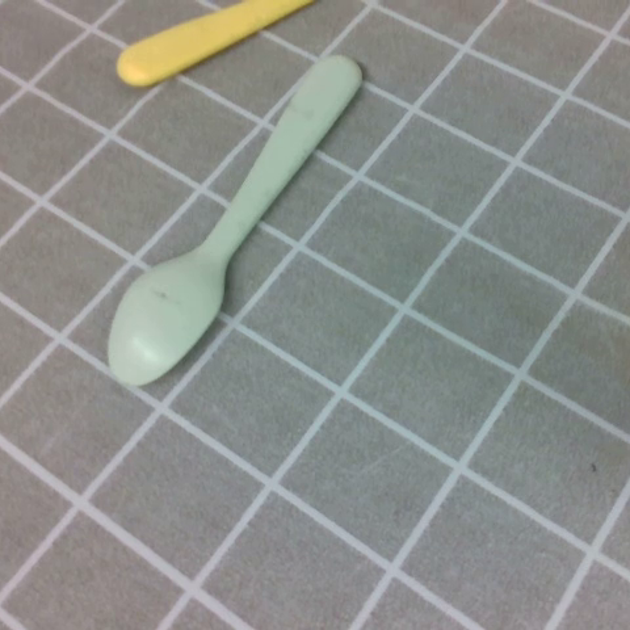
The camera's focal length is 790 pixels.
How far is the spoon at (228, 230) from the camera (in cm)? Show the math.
Real size ≈ 15.8 cm
Edge pixels: (115, 377), (357, 65)
Size in pixels = √((357 - 115)² + (377 - 65)²) = 395 px
Depth = focal length × real size / size in pixels = 790 × 15.8 / 395 = 31.6 cm
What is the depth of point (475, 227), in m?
0.304
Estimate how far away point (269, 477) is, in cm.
26.5
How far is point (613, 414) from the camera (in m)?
0.269
